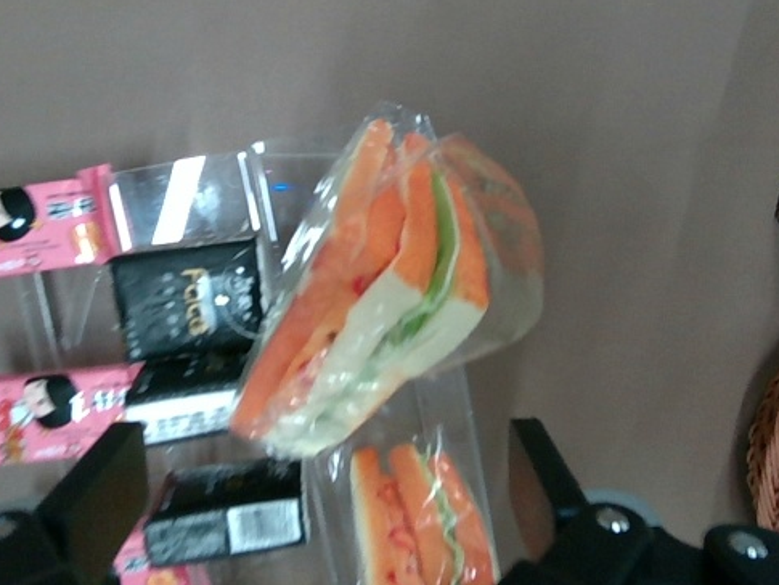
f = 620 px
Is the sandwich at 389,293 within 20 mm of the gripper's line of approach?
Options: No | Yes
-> No
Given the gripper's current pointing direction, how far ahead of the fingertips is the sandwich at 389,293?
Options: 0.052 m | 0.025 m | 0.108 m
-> 0.025 m
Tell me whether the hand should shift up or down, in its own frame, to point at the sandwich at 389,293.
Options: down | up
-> up
